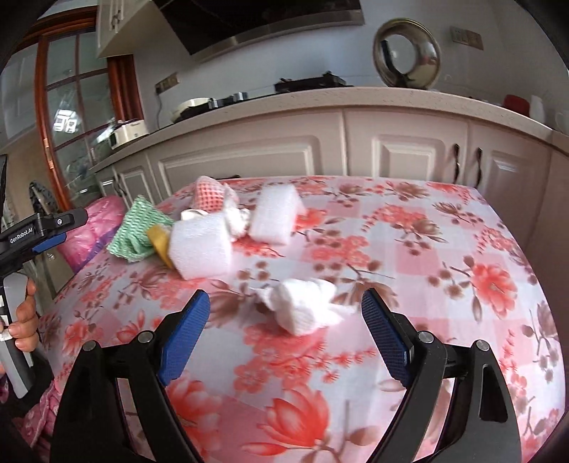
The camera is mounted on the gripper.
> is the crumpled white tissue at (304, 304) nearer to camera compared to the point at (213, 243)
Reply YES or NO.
YES
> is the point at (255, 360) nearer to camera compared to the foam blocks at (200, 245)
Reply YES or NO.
YES
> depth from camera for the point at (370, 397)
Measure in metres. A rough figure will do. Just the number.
0.12
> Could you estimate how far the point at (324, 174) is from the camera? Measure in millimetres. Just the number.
520
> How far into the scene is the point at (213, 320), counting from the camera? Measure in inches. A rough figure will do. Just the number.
8
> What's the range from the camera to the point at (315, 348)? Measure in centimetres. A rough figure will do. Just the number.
16
